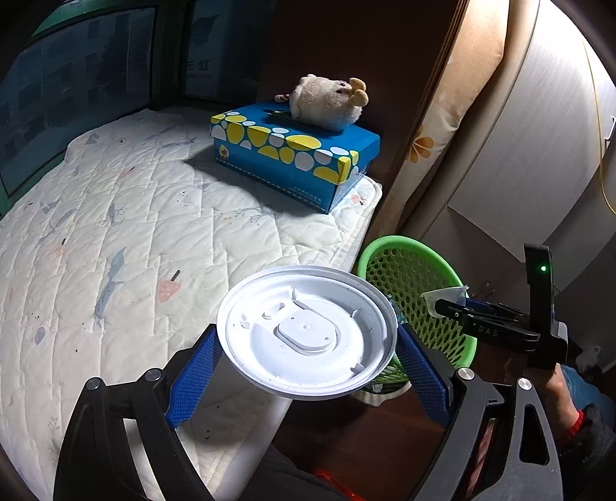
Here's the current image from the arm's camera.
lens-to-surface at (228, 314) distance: 0.117 metres
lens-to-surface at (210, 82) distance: 0.539 metres
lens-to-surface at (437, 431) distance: 0.641 metres
